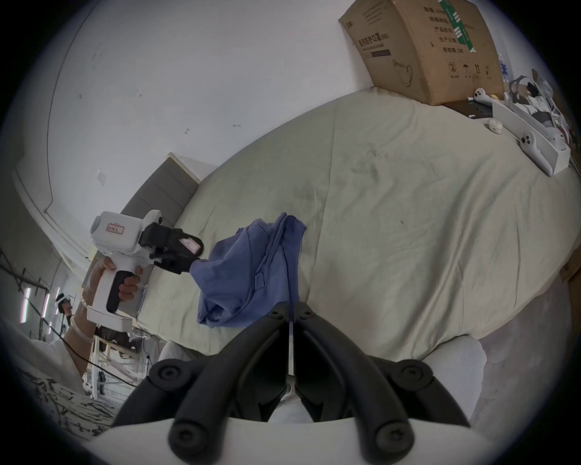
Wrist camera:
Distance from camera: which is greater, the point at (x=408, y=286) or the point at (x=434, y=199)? The point at (x=434, y=199).
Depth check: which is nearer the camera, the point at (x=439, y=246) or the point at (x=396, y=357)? The point at (x=396, y=357).
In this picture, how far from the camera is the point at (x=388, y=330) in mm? 157 millimetres.
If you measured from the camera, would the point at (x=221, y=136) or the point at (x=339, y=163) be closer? The point at (x=339, y=163).
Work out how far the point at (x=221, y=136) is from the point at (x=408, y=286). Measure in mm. 1318 millimetres.
